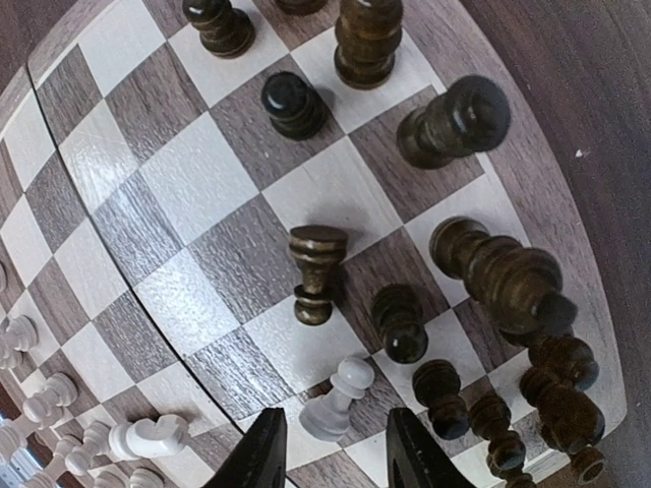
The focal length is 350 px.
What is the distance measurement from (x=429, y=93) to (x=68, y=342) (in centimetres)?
16.6

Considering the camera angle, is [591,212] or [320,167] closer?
[320,167]

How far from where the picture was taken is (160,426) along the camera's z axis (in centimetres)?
10.6

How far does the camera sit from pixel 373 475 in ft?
0.38

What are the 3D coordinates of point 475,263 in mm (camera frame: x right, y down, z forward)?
(30, 5, 68)

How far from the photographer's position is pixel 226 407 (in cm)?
11.2

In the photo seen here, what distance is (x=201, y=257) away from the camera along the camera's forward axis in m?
0.10

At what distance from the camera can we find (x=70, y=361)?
115 millimetres

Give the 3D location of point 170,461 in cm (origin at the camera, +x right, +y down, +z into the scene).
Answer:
(-7.2, 9.8, 12.1)

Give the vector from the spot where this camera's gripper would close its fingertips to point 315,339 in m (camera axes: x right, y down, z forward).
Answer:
(-0.006, -0.024, 0.013)

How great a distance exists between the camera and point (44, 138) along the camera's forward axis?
9.8cm

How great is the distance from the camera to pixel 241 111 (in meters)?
0.09

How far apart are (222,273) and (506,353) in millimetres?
98

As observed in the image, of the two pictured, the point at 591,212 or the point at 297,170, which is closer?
the point at 297,170

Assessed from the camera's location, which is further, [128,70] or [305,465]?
[305,465]

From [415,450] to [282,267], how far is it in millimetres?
63

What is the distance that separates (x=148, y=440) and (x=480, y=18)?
0.20m

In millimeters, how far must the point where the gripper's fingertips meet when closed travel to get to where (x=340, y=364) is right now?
21

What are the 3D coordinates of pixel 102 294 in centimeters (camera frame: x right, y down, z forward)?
(-8.4, 2.0, 10.7)

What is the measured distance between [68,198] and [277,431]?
10.8 cm

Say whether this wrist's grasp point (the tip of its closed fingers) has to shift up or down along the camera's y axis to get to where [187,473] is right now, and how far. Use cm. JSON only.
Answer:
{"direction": "down", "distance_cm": 5.0}

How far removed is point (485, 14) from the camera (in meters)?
0.11

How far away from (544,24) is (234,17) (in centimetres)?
12.2

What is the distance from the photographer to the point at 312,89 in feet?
0.29

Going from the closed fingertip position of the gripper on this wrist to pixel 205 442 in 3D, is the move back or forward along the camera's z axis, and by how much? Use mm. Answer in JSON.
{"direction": "forward", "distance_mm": 25}
